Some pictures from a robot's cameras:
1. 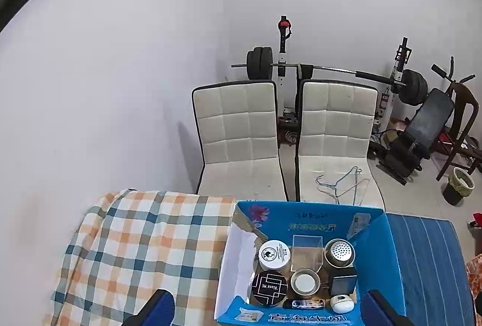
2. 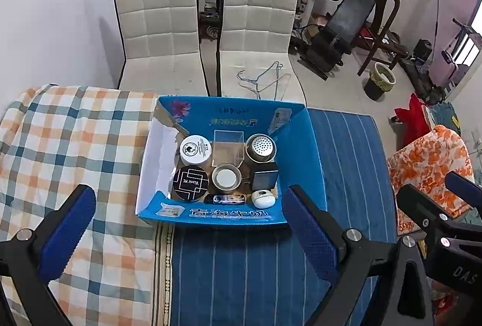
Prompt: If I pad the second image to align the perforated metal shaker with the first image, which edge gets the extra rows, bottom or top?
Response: top

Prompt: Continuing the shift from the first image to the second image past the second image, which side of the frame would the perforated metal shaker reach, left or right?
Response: left

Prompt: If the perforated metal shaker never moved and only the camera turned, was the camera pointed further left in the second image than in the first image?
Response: no

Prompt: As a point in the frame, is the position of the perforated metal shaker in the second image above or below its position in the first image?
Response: above

